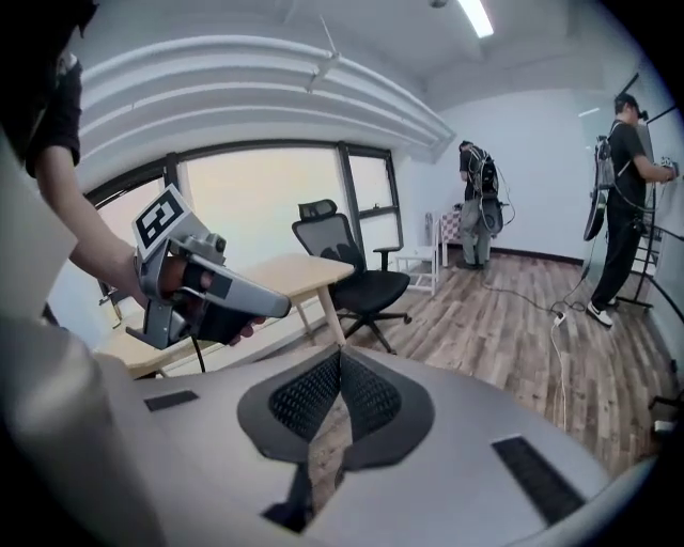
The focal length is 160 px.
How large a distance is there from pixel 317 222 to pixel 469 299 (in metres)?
1.617

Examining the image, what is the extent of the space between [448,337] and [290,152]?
2.162m

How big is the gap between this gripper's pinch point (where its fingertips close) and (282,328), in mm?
1483

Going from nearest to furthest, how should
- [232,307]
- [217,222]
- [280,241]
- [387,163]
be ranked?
[232,307] → [217,222] → [280,241] → [387,163]

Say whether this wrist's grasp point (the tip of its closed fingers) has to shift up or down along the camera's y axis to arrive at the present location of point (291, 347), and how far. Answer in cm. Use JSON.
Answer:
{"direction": "down", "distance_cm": 60.7}

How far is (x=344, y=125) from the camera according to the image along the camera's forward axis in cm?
130.0

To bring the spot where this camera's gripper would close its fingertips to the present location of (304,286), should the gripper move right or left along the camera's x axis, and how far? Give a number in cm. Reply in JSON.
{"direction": "left", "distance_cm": 12.9}

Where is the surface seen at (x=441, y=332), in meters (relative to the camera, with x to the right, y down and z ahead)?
(0.754, 0.489, 1.084)

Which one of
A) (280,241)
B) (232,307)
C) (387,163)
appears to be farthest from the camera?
(387,163)

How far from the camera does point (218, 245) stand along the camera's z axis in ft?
0.557

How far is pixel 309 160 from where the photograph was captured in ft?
4.926

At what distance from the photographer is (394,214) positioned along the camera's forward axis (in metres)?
2.399

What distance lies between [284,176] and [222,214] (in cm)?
67.6

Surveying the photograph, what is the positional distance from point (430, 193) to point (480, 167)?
1.206 meters

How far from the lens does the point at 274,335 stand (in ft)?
4.259

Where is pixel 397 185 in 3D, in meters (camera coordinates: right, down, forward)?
(0.826, -1.309, 2.279)

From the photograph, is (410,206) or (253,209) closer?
(253,209)

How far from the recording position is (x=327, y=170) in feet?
5.413

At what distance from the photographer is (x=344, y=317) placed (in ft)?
4.573

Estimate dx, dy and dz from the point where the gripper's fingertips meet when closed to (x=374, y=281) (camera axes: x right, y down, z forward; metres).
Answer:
(0.226, 0.034, 1.027)

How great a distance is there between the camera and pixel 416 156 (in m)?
2.133

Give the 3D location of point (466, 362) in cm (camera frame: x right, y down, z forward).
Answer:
(77.0, 58.8, 78.4)

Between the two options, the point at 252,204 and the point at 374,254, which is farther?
the point at 374,254

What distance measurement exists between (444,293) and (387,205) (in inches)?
58.21

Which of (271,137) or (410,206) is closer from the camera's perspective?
(271,137)

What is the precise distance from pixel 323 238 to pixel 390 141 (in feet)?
5.682

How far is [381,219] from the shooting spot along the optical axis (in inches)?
87.93
